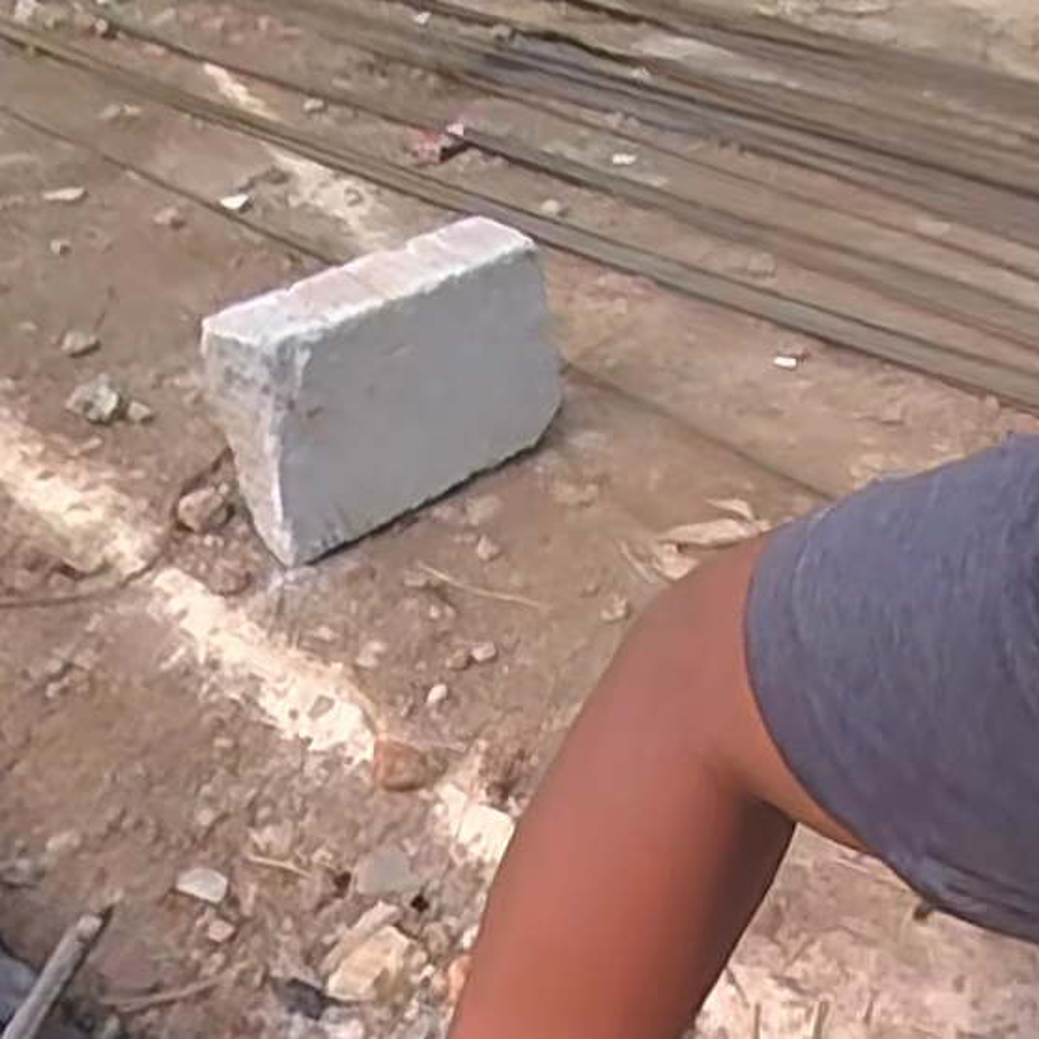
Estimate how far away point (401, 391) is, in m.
1.046
